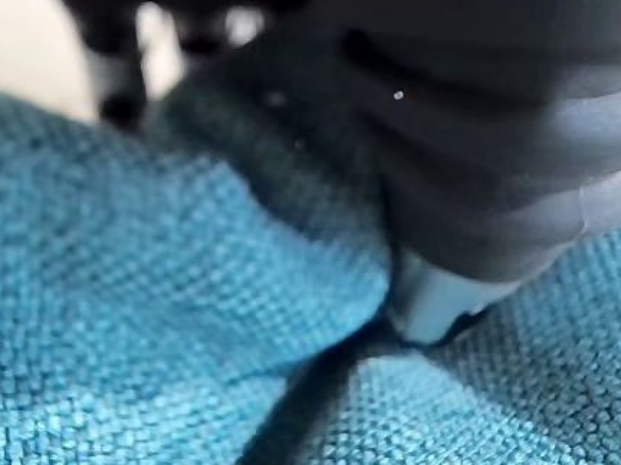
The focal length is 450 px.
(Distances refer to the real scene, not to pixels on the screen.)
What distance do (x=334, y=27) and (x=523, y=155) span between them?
3.4 centimetres

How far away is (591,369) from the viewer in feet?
0.28

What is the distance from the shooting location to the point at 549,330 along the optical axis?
0.09 m

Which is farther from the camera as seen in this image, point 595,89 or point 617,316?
point 617,316

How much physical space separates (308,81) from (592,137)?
0.04 metres

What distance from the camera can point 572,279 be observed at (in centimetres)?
9.1

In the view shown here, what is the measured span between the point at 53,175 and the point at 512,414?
0.284ft

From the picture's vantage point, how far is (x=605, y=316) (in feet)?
0.29

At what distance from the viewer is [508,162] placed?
0.06 m

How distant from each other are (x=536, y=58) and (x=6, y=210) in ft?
0.24

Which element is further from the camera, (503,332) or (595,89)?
(503,332)

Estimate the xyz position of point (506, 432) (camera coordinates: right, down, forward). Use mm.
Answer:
(33, 34, 81)

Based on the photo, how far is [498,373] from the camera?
0.09 m

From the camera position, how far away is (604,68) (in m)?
0.06

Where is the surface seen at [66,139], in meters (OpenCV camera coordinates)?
(-0.039, -0.015, 0.068)

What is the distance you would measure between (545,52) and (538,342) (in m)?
0.06

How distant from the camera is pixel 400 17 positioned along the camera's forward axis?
0.06 meters

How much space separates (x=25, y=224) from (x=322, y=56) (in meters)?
0.06

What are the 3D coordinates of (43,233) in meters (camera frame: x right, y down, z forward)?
(-0.041, 0.000, 0.066)

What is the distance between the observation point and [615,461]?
0.254 feet
